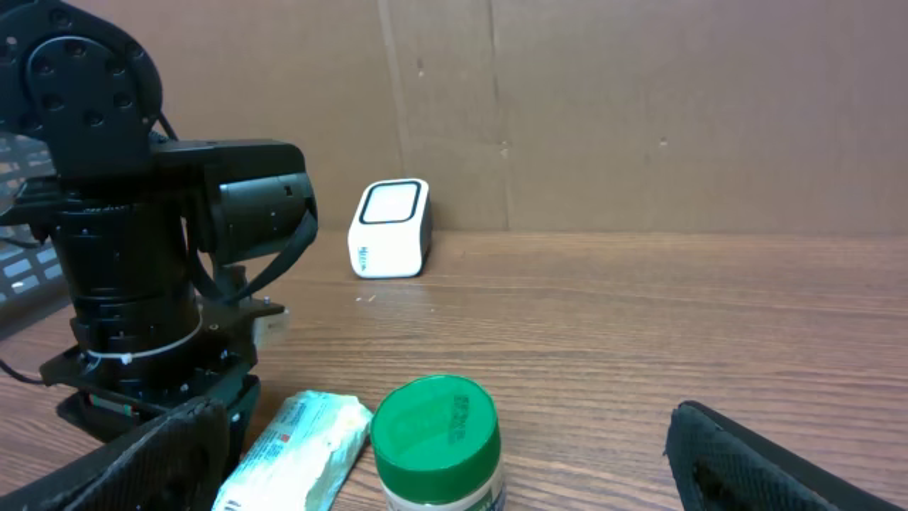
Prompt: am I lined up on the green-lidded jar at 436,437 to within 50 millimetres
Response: no

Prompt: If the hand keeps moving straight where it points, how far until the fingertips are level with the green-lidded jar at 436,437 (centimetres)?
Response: 9.5 centimetres

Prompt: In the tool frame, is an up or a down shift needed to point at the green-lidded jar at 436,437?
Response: down

